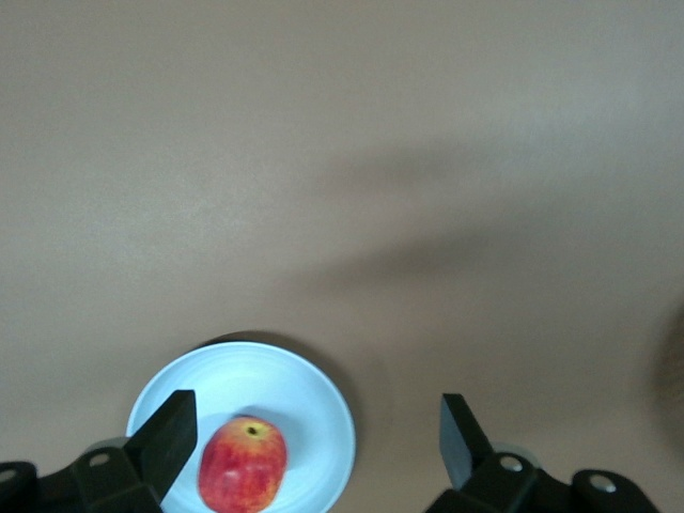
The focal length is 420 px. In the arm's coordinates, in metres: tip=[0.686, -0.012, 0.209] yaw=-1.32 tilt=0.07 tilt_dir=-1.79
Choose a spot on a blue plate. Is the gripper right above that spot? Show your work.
Blue plate: pixel (236, 378)
Spot straight below the gripper: (319, 302)
Offset right in the image ≈ -0.077 m
Offset up in the image ≈ -0.066 m
Image right, in the arm's axes = (cos(yaw), sin(yaw)) = (cos(-1.32), sin(-1.32)) = (0.248, -0.969)
Image up, in the arm's axes = (-sin(yaw), cos(yaw)) = (0.969, 0.248)
Move = offset right × image right + offset up × image up = -0.077 × (0.248, -0.969) + (-0.066) × (0.969, 0.248) = (-0.083, 0.058) m
Goal = tip + move = (0.686, -0.012) + (-0.083, 0.058) = (0.603, 0.046) m
Distance to move = √((-0.083)² + 0.058²) = 0.101 m
Lined up (within 0.02 m)? 0.101 ≥ 0.02, so no
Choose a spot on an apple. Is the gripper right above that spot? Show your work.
Apple: pixel (243, 464)
Spot straight below the gripper: (319, 302)
Offset right in the image ≈ -0.063 m
Offset up in the image ≈ -0.113 m
Image right, in the arm's axes = (cos(yaw), sin(yaw)) = (cos(-1.32), sin(-1.32)) = (0.248, -0.969)
Image up, in the arm's axes = (-sin(yaw), cos(yaw)) = (0.969, 0.248)
Move = offset right × image right + offset up × image up = -0.063 × (0.248, -0.969) + (-0.113) × (0.969, 0.248) = (-0.125, 0.033) m
Goal = tip + move = (0.686, -0.012) + (-0.125, 0.033) = (0.561, 0.021) m
Distance to move = √((-0.125)² + 0.033²) = 0.129 m
Lined up (within 0.02 m)? 0.129 ≥ 0.02, so no
